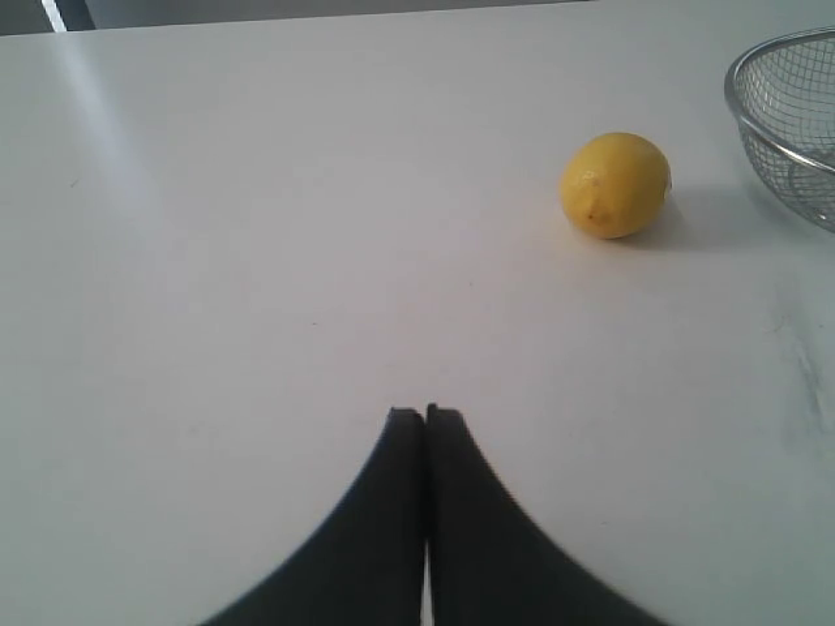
* **horizontal and vertical end effector correction for the lemon (centimetres; count right and up as positive):** +10, +0
* **the lemon depth from viewpoint (centimetres):** 34
